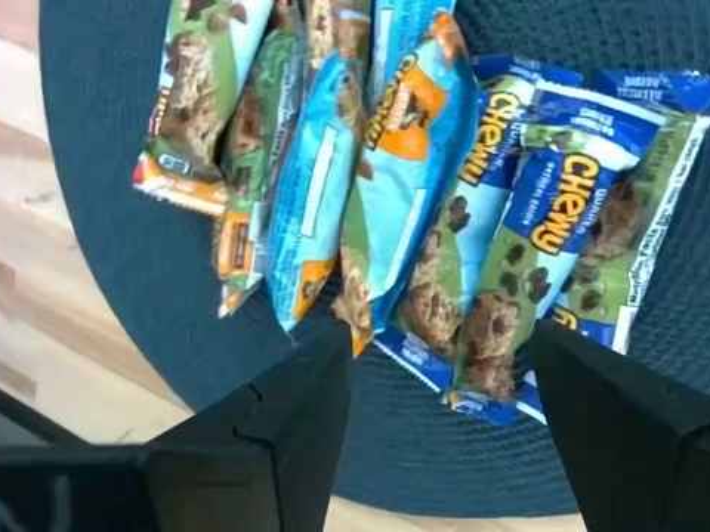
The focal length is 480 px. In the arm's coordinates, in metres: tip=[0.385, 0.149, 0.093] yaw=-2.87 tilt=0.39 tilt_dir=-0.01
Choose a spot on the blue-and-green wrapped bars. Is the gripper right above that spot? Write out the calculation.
Blue-and-green wrapped bars: at (558, 222)
Where the gripper would land: (508, 270)
Offset right in the picture ~ 0.016 m
Offset up in the picture ~ 0.018 m
Picture right, in the arm's axes = (cos(yaw), sin(yaw)) = (cos(-2.87), sin(-2.87)) = (-0.963, -0.268)
Picture up, in the arm's axes = (-sin(yaw), cos(yaw)) = (0.268, -0.963)
Move = offset right * picture right + offset up * picture up = 0.016 * (-0.963, -0.268) + 0.018 * (0.268, -0.963) = (-0.011, -0.022) m
New position = tip + move = (0.385, 0.149) + (-0.011, -0.022) = (0.374, 0.127) m
Length of the move = sqrt((-0.011)**2 + (-0.022)**2) = 0.025 m
Lined up (within 0.02 m)? 0.025 >= 0.02, so no
